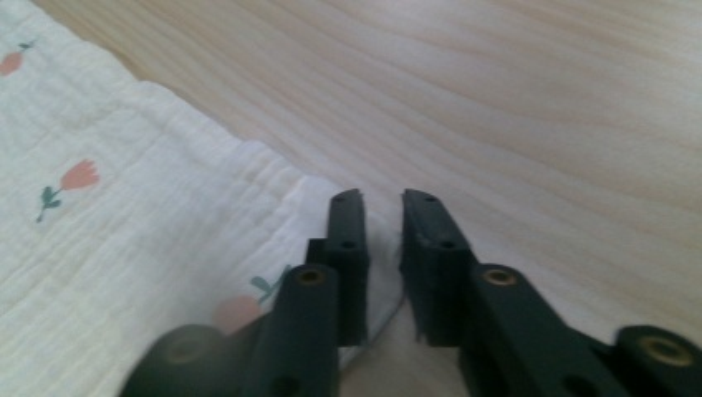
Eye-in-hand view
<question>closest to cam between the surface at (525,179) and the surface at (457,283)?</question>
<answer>the surface at (457,283)</answer>
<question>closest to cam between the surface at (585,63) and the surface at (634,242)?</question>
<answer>the surface at (634,242)</answer>
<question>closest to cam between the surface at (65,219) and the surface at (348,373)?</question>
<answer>the surface at (348,373)</answer>
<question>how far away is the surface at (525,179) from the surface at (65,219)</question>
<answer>6.6 in</answer>
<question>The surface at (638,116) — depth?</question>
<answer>4.6 in</answer>
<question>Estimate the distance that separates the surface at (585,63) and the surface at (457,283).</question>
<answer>4.2 in</answer>
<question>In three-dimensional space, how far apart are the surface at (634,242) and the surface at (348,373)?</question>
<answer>3.5 in</answer>
